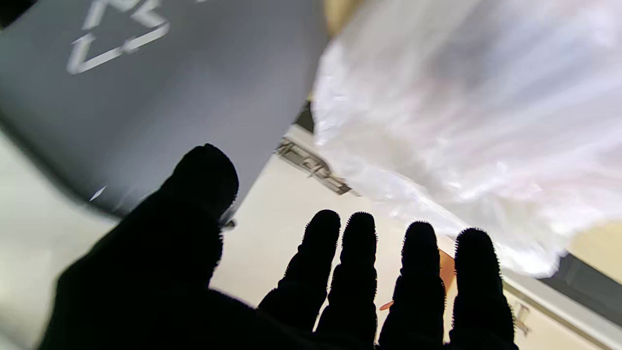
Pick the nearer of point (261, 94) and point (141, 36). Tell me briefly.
Comparing point (261, 94) with point (141, 36), the nearer to the camera is point (141, 36).

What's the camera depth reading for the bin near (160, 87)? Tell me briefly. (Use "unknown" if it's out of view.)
From the viewpoint of this photo, the bin near (160, 87) is 7.7 inches away.

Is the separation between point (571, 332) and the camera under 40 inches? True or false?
true

